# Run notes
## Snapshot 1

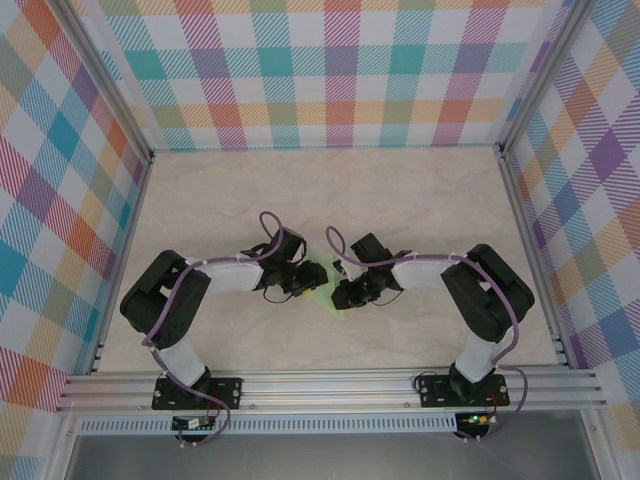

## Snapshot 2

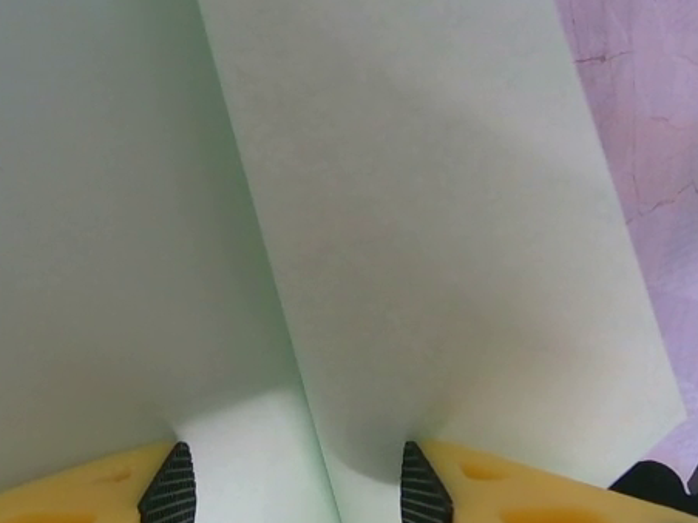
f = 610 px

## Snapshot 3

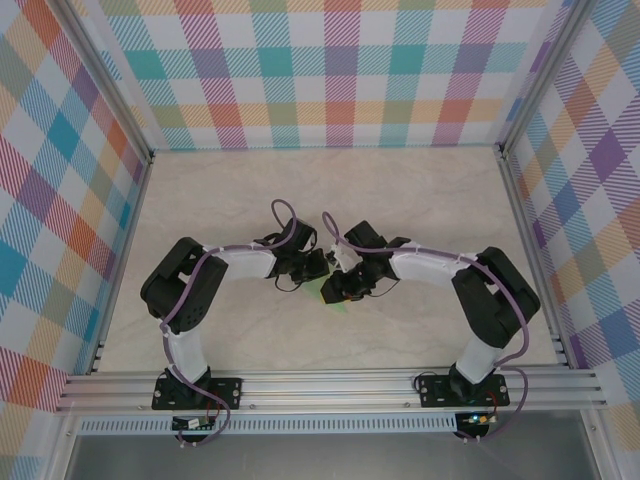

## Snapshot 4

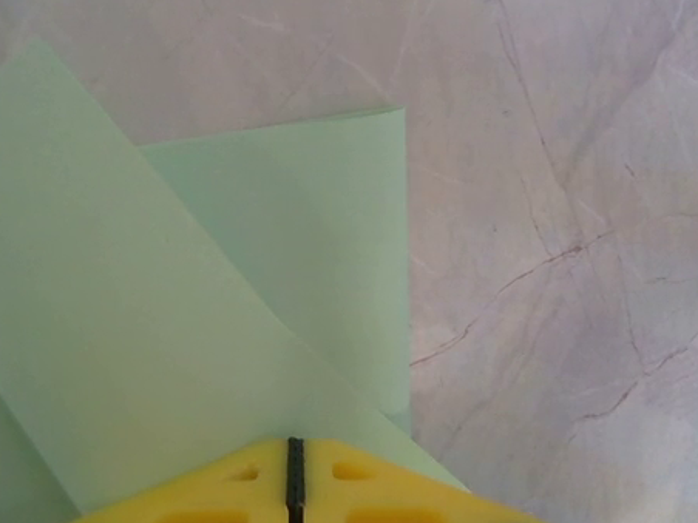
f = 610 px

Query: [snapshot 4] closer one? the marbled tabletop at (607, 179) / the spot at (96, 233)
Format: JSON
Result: {"estimate": "spot at (96, 233)"}
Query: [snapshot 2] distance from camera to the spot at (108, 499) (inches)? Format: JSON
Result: {"estimate_in": 2.7}
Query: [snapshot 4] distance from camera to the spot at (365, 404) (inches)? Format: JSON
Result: {"estimate_in": 4.0}
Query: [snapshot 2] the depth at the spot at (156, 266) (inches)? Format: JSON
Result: {"estimate_in": 3.1}
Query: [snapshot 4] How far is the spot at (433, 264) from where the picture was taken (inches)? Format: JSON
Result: {"estimate_in": 4.2}
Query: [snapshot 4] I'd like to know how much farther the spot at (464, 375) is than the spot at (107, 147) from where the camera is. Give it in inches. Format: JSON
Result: {"estimate_in": 2.1}
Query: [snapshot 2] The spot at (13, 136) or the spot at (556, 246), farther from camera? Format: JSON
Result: {"estimate": "spot at (556, 246)"}
